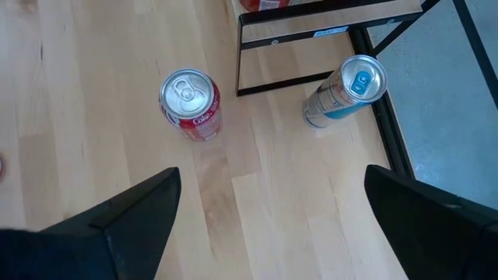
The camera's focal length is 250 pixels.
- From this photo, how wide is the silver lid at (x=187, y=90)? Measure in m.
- About 0.054 m
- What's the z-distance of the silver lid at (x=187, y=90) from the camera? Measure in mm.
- About 259 mm
